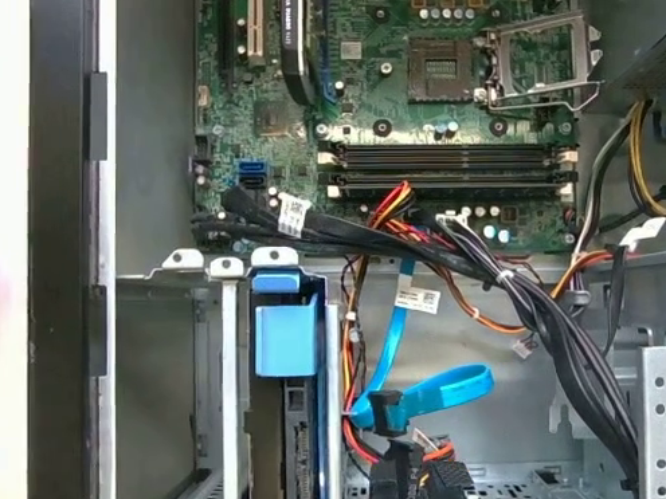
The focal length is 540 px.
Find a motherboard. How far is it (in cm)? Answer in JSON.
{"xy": [359, 74], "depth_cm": 34.4}
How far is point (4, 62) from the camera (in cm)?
36.1
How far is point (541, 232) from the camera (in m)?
0.342
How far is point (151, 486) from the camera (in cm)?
26.2
